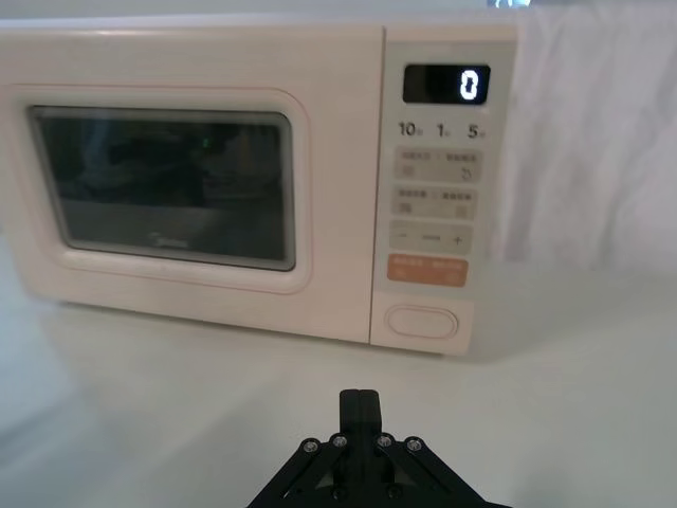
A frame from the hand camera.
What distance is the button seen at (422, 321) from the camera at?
I'd estimate 329 millimetres.
